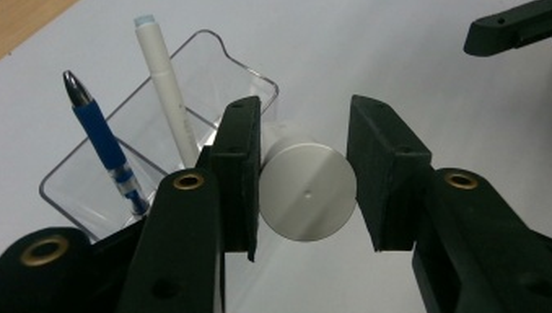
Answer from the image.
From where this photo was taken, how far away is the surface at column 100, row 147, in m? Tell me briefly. Measured from the camera, the surface at column 100, row 147 is 0.182 meters away.
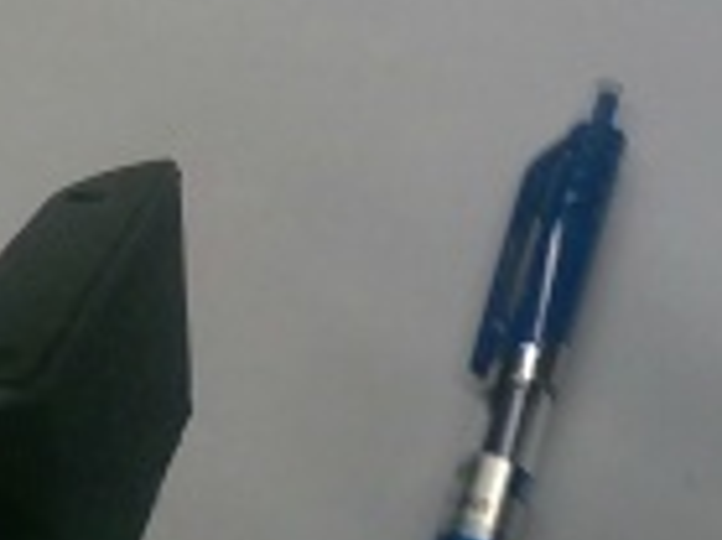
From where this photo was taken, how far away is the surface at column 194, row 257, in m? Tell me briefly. Measured from the camera, the surface at column 194, row 257 is 0.199 meters away.
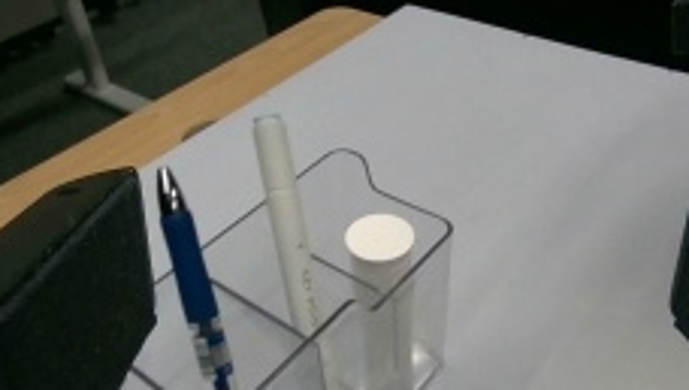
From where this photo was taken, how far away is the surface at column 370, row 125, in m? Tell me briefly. Measured from the camera, the surface at column 370, row 125 is 0.486 meters away.
